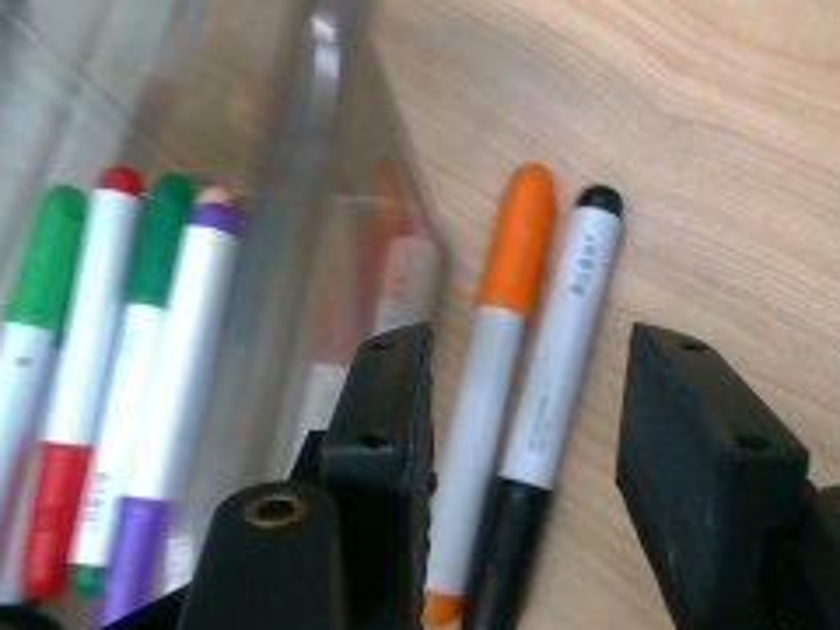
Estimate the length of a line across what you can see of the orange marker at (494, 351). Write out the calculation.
Actual size: about 13.5 cm
Endpoints: (433, 625), (536, 164)
Apparent size = sqrt((536 - 433)^2 + (625 - 164)^2) = 472 px
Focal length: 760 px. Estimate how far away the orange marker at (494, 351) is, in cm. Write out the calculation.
Distance = focal length * actual size / apparent size = 760 * 13.5 / 472 = 21.7 cm
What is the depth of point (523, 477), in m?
0.206
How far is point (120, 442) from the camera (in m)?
0.233
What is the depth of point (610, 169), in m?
0.237
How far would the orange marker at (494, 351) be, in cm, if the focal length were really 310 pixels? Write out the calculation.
Distance = focal length * actual size / apparent size = 310 * 13.5 / 472 = 8.9 cm
